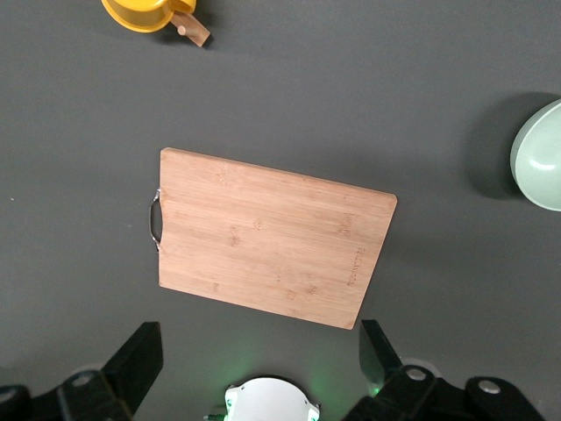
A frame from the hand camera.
How far is point (534,301) from where the picture was taken? -> 50.6 cm.
which one closer to camera, the cutting board at (263,237) or point (242,381)? -> The cutting board at (263,237).
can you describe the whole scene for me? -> a light wooden board with a metal handle lies on a plain dark grey surface. part of a yellow mug with a small wooden piece beside it shows at the top, and a pale green bowl is cut off at the right edge. black gripper parts and a rounded white object are visible along the bottom.
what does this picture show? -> it shows a wooden cutting board on a grey surface, with a yellow mug and a pale green bowl partly in view and black gripper parts at the bottom.
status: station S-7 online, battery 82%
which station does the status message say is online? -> the station online is S-7.
how far point (423,57) from the cutting board at (263,237) -> 31.1 cm.
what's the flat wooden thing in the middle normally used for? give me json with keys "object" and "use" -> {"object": "cutting board", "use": "chopping and preparing food"}
